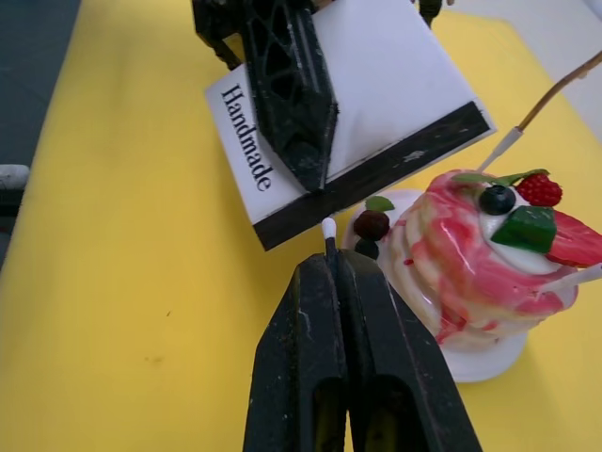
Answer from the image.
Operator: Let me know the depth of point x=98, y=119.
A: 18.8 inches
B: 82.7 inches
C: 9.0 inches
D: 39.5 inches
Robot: C
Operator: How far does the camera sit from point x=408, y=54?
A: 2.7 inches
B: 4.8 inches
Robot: B
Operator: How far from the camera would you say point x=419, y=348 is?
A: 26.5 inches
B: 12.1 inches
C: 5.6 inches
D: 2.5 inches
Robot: D
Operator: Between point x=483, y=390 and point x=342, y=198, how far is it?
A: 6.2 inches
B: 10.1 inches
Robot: A
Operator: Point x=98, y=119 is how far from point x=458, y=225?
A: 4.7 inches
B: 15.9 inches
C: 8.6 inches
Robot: C
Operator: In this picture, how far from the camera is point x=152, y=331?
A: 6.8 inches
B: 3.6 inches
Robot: A
